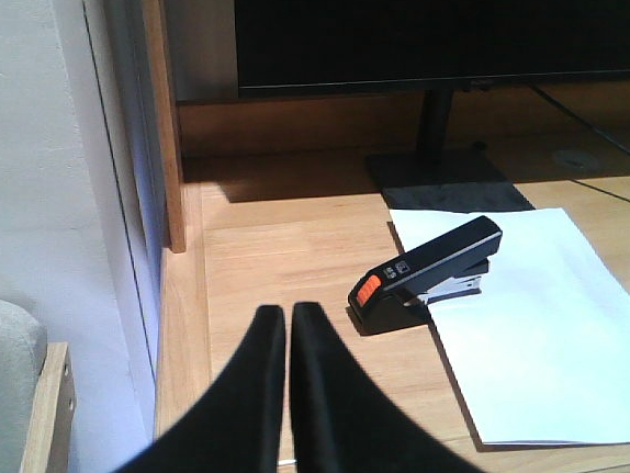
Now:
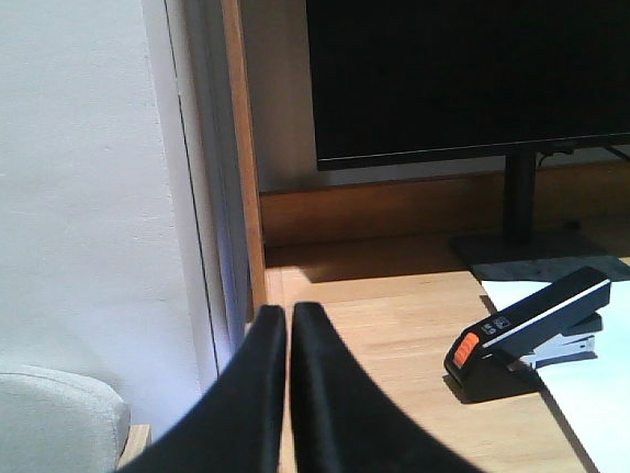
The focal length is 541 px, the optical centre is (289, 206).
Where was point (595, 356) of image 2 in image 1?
[480, 291]
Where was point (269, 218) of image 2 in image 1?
[187, 129]
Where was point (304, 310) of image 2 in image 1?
on the gripper
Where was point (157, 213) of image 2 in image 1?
[63, 144]
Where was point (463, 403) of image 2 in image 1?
[361, 335]
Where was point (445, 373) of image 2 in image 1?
[347, 305]
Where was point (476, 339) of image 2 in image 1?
[378, 282]
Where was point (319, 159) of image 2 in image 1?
[240, 87]
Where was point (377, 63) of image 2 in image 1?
out of view
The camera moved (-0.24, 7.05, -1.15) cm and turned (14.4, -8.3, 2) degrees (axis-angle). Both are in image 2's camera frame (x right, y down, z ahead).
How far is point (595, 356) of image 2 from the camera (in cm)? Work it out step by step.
In image 1: (480, 291)
Lens distortion: small
Corrected for the turn = (480, 291) rotated by (-14.4, 8.3, -2) degrees = (599, 442)
Shift in y = 442 - 356 = 86 px
Pixels from centre = 442 - 206 = 236 px
Depth = (focal length * move down - pixels from centre * move ahead) / shift = (541 * 7.05 - 236 * (-1.15)) / 86 = (3814.05 - (-271.4)) / 86 = 4085.45 / 86 = 47.5 cm
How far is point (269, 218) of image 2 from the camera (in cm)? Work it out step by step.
In image 1: (187, 129)
Lens distortion: small
Corrected for the turn = (187, 129) rotated by (-14.4, 8.3, -2) degrees = (267, 268)
Shift in y = 268 - 218 = 50 px
Pixels from centre = 268 - 206 = 62 px
Depth = (focal length * move down - pixels from centre * move ahead) / shift = (541 * 7.05 - 62 * (-1.15)) / 50 = (3814.05 - (-71.3)) / 50 = 3885.35 / 50 = 77.7 cm
